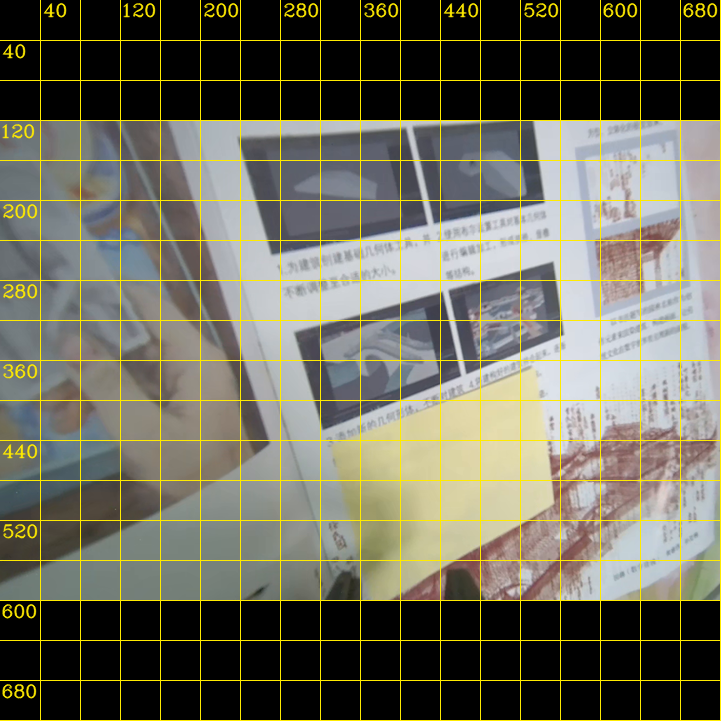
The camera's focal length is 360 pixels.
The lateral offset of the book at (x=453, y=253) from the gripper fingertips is 1.5 cm right.
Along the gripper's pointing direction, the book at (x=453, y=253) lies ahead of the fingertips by 5.4 cm.
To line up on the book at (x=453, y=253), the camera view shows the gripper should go up.
